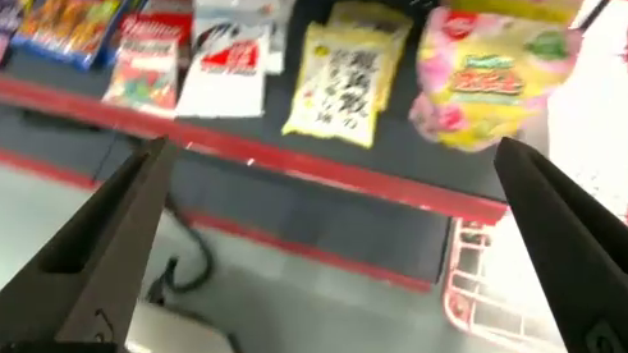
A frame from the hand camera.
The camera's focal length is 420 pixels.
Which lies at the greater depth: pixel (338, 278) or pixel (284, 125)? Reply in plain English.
Comparing how far pixel (338, 278) and pixel (284, 125) are from the camera, the farther is pixel (338, 278).

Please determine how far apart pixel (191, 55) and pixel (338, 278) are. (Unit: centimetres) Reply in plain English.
The segment joining pixel (191, 55) and pixel (338, 278) has a length of 62.1 cm.

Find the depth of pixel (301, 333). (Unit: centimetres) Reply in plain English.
Pixel (301, 333) has a depth from the camera of 97.8 cm.

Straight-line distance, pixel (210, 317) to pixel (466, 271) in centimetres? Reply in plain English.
The actual distance between pixel (210, 317) and pixel (466, 271) is close to 62.6 cm.

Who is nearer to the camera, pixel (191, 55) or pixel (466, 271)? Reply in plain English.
Between pixel (191, 55) and pixel (466, 271), the one more in the foreground is pixel (191, 55).

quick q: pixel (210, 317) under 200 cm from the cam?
yes

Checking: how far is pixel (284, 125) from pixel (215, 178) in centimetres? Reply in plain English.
Pixel (284, 125) and pixel (215, 178) sit about 46.3 cm from each other.

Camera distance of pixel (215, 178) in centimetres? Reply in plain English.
The z-distance from the camera to pixel (215, 178) is 102.3 cm.

